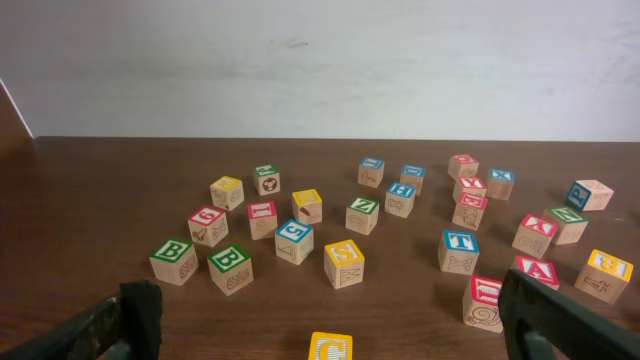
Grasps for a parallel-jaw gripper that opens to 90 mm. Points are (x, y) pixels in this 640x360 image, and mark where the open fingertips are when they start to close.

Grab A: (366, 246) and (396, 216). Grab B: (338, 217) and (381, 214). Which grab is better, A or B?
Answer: B

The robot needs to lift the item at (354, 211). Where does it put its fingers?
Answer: [[344, 214], [382, 229]]

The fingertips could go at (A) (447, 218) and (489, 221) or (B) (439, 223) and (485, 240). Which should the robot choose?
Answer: A

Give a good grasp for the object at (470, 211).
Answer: [[446, 210], [490, 223]]

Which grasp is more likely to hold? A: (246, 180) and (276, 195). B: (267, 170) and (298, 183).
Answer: A

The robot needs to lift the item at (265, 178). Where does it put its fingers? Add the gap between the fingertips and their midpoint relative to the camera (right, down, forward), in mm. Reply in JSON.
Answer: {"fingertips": [[248, 189], [285, 181]], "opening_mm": 53, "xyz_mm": [-75, 7, 460]}

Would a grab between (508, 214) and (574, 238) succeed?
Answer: No

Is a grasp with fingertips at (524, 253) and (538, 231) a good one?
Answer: Yes

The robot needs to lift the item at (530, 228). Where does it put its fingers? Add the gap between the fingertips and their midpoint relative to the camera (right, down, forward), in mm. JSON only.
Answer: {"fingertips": [[502, 228], [565, 258]], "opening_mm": 66, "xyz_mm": [236, 69, 359]}

